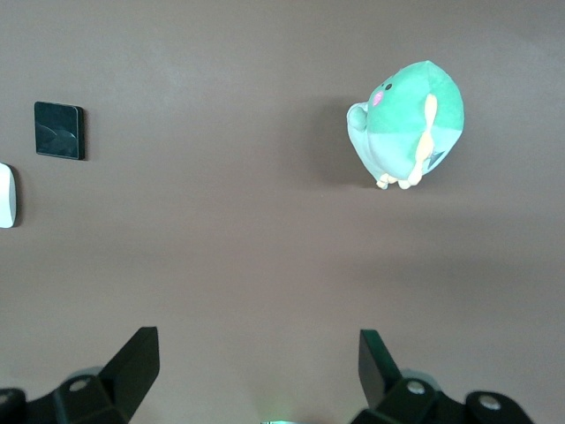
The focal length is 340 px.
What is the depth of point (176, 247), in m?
0.592
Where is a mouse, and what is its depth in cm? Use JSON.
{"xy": [5, 195], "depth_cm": 56.9}
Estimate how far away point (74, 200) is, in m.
0.583
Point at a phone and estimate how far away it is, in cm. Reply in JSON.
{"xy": [58, 132], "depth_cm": 54.9}
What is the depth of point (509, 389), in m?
0.613
